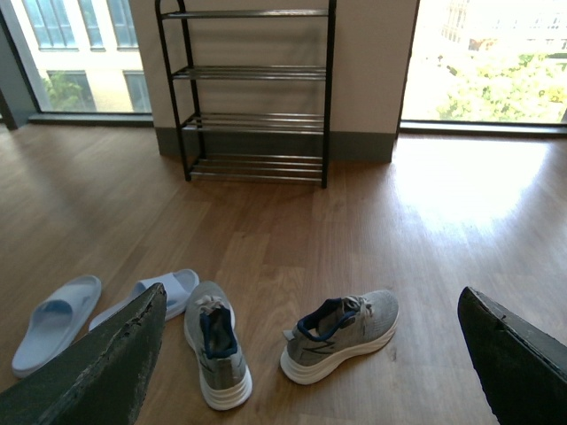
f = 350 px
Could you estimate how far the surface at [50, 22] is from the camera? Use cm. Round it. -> Roughly 170 cm.
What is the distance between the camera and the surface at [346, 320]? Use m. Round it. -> It's 0.61 m away.
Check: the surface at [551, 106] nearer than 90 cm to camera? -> no
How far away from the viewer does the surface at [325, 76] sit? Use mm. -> Roughly 1061 mm from the viewpoint.
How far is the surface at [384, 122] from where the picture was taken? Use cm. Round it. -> Close to 125 cm.
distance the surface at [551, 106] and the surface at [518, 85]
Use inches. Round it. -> About 8 in, straight-line.
